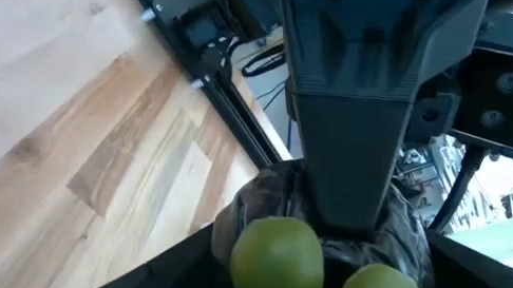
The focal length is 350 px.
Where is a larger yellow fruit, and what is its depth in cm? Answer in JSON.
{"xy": [277, 253], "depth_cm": 6.6}
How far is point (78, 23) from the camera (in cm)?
33.0
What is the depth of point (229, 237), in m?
0.083
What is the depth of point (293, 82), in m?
0.078
